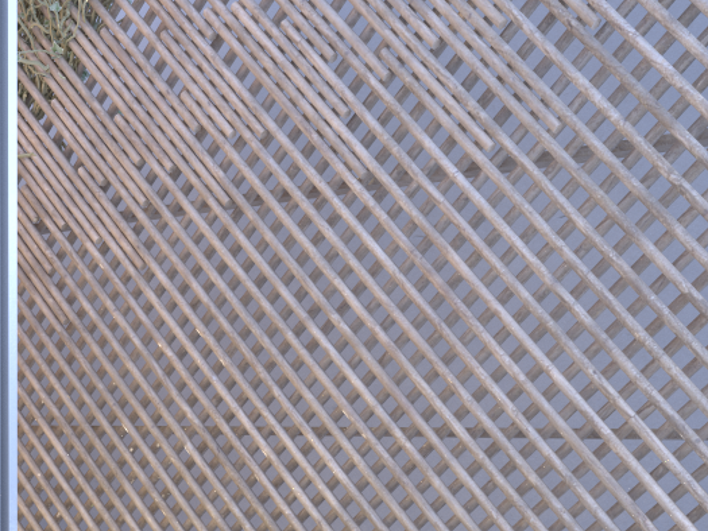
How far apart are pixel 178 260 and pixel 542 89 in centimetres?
135

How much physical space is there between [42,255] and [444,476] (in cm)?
189

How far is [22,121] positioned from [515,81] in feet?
6.61

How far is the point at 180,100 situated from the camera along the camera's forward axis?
426 cm

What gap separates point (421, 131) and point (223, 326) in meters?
0.89

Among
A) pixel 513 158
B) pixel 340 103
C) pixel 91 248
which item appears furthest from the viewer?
pixel 91 248

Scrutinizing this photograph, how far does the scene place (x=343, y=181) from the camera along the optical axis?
3.95 metres

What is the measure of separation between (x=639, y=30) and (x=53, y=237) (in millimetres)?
2243

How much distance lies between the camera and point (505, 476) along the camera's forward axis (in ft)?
11.3

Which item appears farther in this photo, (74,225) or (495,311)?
(74,225)

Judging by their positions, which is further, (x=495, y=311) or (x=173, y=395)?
(x=173, y=395)

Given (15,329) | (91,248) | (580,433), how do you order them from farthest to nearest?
1. (91,248)
2. (580,433)
3. (15,329)

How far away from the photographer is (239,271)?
13.1ft

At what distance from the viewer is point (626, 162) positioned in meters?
3.46

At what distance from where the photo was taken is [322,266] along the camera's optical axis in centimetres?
383

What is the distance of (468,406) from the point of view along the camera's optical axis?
3.49 m

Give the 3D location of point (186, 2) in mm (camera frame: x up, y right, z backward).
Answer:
(839, -583, -4294)

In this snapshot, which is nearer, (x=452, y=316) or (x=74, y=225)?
(x=452, y=316)

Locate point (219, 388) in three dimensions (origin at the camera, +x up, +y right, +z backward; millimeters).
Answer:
(-406, -464, -3968)

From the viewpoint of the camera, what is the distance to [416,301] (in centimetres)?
364

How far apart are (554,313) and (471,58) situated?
2.55 feet

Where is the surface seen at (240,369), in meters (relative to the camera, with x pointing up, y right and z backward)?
(-0.35, -0.39, -4.01)

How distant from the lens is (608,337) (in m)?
3.33
